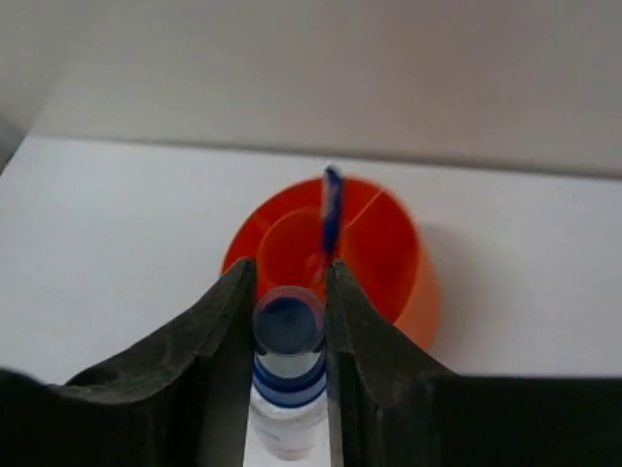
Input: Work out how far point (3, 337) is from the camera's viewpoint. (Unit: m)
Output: 0.615 meters
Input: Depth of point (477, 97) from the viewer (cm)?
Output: 41.2 centimeters
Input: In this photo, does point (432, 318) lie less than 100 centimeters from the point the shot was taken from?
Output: yes
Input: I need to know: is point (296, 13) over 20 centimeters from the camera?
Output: yes
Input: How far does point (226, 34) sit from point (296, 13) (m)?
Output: 0.074 meters
